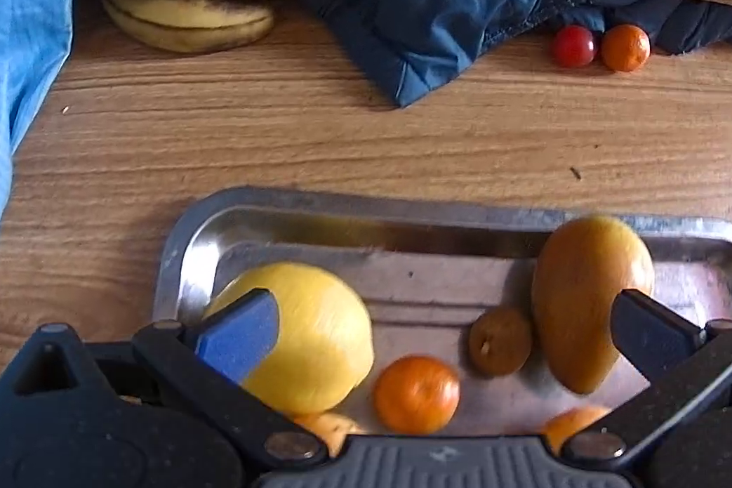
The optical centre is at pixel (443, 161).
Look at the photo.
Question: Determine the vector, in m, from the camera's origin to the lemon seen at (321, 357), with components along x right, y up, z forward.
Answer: (-0.042, -0.064, 0.165)

